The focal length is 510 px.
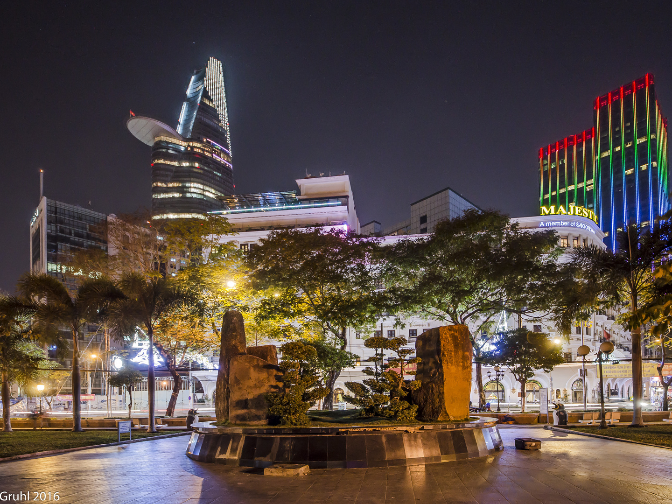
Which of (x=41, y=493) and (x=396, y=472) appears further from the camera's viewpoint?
(x=396, y=472)

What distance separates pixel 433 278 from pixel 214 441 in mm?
14696

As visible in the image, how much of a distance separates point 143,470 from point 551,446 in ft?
36.4

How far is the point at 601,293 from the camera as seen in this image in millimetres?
22080

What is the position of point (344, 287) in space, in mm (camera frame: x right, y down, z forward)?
(406, 1765, 25372)

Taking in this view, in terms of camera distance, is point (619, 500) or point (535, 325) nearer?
point (619, 500)

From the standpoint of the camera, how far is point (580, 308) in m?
20.9

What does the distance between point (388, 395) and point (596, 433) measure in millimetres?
9081

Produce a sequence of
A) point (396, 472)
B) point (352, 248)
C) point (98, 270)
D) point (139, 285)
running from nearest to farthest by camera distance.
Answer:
1. point (396, 472)
2. point (139, 285)
3. point (352, 248)
4. point (98, 270)

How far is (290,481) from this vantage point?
10042 millimetres

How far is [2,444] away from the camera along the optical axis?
1653 centimetres

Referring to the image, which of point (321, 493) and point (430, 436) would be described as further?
point (430, 436)

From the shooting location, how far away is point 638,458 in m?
12.2

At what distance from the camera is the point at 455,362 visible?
1350 centimetres

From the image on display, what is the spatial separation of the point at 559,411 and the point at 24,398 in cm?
5381

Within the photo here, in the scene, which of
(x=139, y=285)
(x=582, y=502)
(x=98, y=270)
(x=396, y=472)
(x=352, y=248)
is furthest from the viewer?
(x=98, y=270)

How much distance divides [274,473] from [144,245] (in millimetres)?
28522

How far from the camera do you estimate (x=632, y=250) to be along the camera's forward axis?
66.9 ft

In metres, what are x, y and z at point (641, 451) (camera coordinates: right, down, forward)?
(7.97, 5.21, 13.26)

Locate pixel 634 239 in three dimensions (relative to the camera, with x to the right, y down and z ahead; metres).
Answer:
(11.95, -0.49, 20.34)

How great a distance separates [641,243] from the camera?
66.6 feet

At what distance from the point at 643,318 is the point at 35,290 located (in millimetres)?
21545

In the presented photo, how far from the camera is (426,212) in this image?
74325mm
